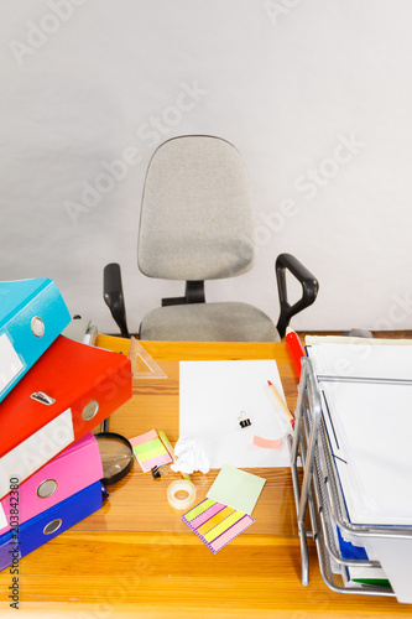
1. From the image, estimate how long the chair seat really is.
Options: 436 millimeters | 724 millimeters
436 millimeters
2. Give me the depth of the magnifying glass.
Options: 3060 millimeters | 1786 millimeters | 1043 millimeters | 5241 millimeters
1043 millimeters
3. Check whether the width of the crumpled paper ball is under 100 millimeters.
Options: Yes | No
Yes
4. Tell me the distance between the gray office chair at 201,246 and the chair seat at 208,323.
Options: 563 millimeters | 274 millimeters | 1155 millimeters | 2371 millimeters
274 millimeters
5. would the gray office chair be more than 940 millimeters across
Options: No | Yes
No
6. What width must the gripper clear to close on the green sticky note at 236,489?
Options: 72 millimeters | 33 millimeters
72 millimeters
